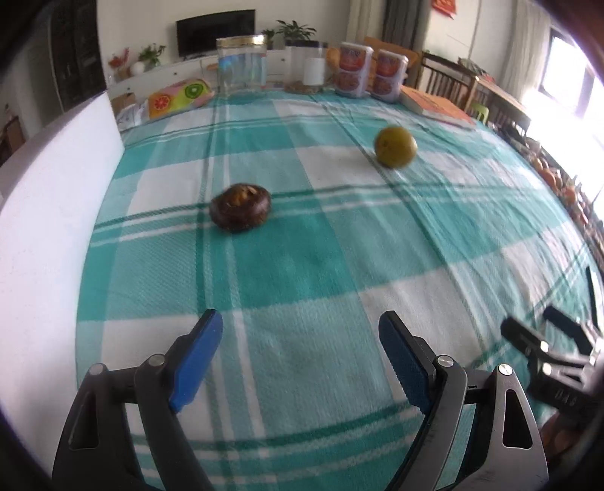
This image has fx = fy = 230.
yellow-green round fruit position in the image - (395, 146)
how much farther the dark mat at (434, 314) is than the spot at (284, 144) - Not in view.
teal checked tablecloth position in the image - (302, 264)
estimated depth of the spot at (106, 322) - 114 mm.
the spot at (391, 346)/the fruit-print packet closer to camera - The spot at (391, 346).
